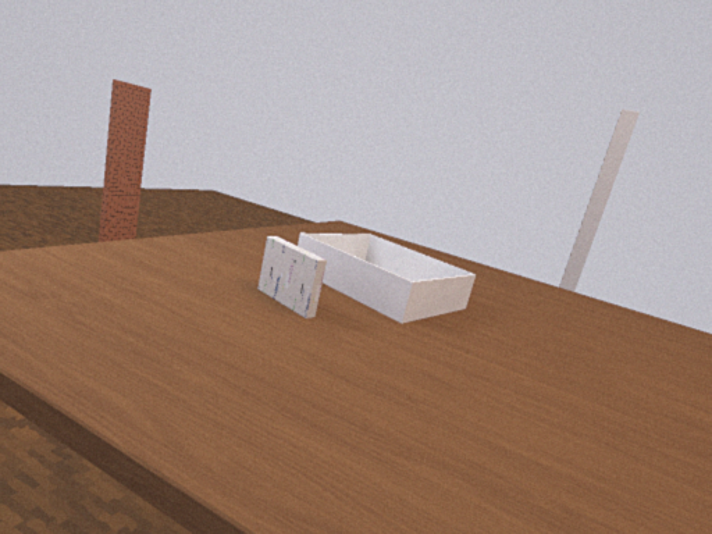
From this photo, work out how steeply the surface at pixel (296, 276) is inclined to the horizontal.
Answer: approximately 90 degrees
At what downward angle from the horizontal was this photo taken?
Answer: approximately 14 degrees
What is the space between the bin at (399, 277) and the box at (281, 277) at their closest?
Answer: approximately 13 centimetres
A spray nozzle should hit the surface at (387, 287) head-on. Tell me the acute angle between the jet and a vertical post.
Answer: approximately 90 degrees
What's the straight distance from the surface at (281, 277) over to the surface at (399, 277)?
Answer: approximately 18 centimetres
